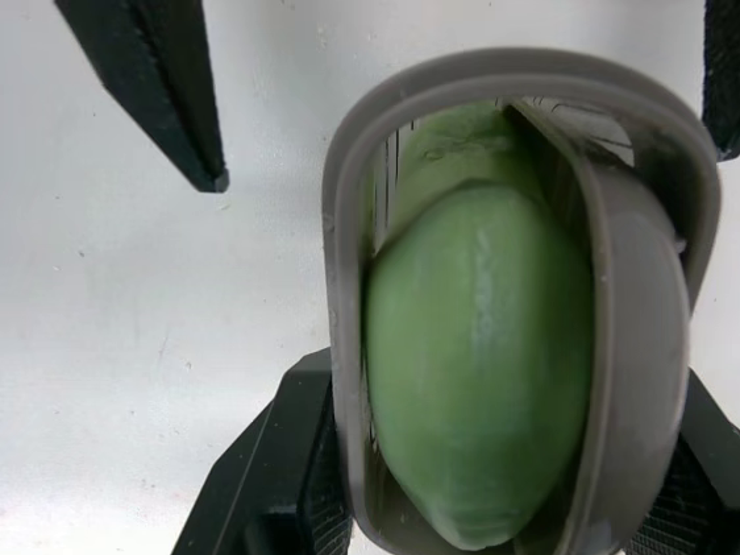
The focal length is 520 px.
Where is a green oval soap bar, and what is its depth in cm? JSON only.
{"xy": [478, 335], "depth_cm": 5.5}
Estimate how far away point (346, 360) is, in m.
0.061
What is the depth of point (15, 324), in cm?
11.1
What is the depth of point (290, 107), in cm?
10.2
